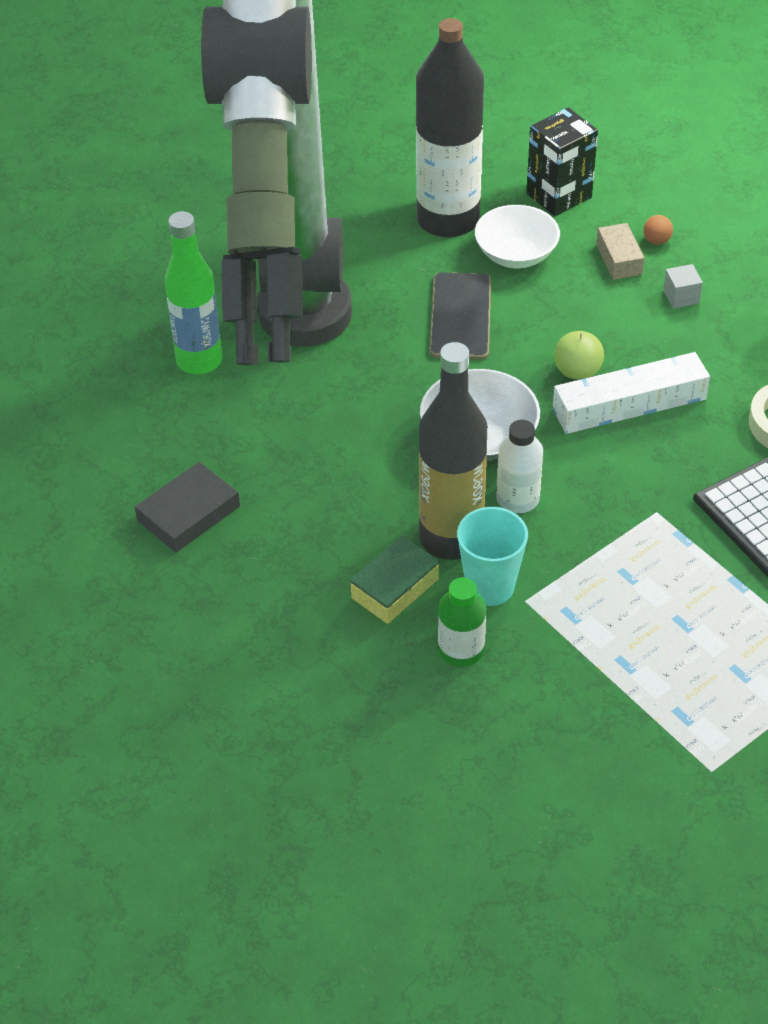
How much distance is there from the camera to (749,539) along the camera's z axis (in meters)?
2.116

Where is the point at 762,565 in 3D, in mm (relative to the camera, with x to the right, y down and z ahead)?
(437, 62, 2095)

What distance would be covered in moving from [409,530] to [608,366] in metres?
0.374

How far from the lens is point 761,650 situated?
6.662 feet

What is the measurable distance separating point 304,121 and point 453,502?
1.532ft

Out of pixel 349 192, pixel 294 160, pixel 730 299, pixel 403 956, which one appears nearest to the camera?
pixel 403 956

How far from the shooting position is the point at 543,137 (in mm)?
2447

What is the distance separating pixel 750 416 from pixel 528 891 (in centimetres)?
71.5

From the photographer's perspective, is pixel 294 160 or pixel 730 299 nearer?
pixel 294 160

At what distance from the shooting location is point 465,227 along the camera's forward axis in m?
2.488

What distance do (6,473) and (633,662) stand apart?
79.6 cm

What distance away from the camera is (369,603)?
2062 millimetres

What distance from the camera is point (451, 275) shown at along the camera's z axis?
2430 millimetres

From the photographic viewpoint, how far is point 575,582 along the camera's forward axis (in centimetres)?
209.7

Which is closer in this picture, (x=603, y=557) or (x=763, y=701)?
(x=763, y=701)

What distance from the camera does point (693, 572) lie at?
210.4cm

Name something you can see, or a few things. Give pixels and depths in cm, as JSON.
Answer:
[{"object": "cup", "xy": [496, 544], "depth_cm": 208.2}, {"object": "cube", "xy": [682, 286], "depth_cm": 236.7}]

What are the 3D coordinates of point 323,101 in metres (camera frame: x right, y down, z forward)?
(-0.090, -0.609, 2.696)
